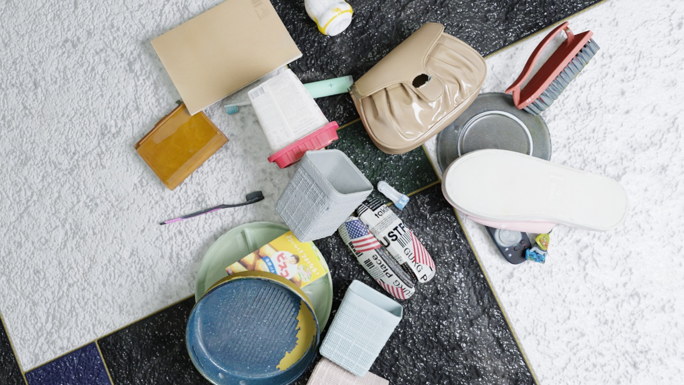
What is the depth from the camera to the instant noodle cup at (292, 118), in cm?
75.9
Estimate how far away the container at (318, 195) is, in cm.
73.5
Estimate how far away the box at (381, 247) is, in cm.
78.0
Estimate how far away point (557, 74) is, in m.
0.71
